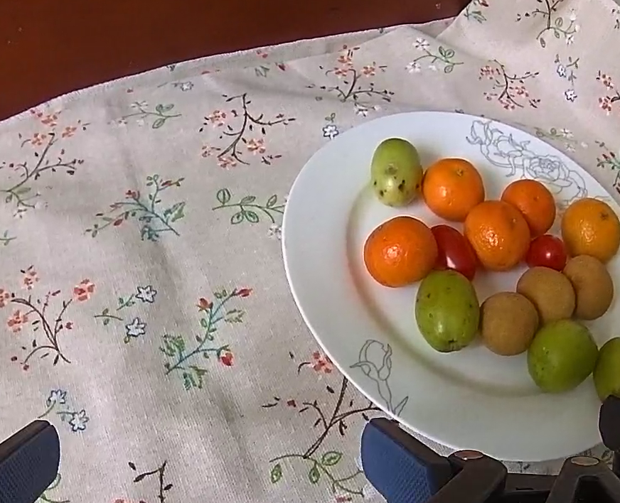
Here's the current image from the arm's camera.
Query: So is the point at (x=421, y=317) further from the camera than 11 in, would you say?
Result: Nope
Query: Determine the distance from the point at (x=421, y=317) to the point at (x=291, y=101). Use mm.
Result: 161 mm
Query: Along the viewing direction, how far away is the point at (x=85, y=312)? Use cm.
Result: 22.4 cm
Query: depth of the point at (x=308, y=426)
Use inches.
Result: 7.9 in
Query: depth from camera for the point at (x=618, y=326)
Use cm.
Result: 23.4 cm
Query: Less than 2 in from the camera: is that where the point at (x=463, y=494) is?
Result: Nope
